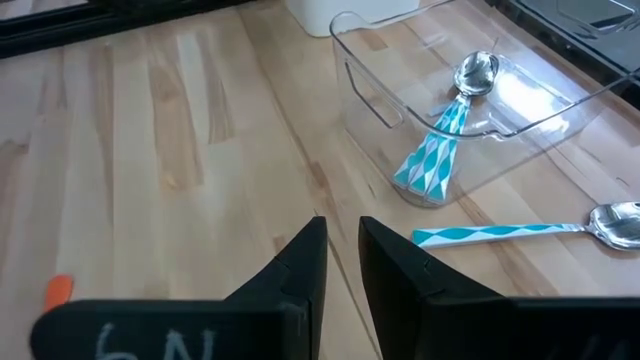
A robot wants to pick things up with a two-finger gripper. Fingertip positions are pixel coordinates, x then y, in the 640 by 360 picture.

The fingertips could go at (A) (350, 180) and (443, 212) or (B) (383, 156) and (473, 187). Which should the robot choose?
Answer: B

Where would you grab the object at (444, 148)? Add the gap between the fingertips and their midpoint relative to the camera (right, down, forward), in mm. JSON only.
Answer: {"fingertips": [[399, 151], [463, 177]], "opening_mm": 63, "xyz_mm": [106, -12, 307]}

